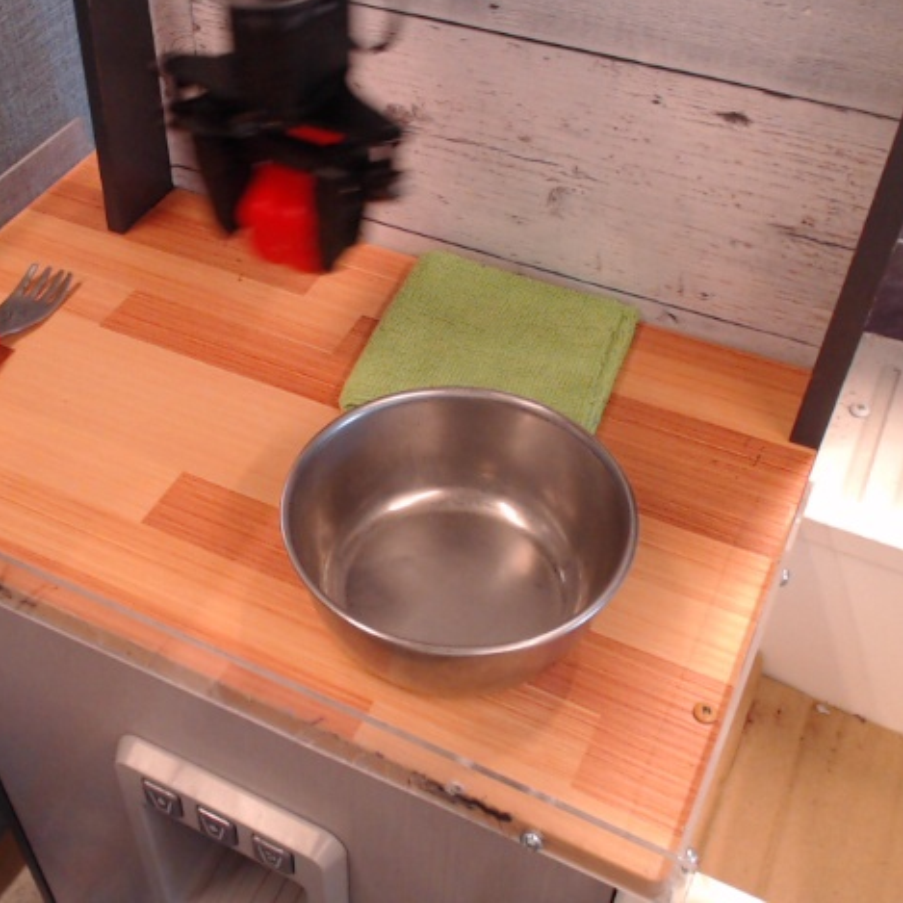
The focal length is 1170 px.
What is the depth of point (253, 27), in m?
0.403
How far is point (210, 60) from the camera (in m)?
0.448
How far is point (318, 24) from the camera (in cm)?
40.9
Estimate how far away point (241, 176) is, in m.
0.473
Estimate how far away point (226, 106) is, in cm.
45.1
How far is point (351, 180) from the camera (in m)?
0.433
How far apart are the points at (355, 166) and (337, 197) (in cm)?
1.3
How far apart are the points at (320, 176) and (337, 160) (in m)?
0.009
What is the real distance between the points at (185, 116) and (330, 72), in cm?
6.4
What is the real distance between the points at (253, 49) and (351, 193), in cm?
6.3
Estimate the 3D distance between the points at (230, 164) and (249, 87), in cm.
4.4
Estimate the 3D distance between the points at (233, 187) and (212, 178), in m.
0.013
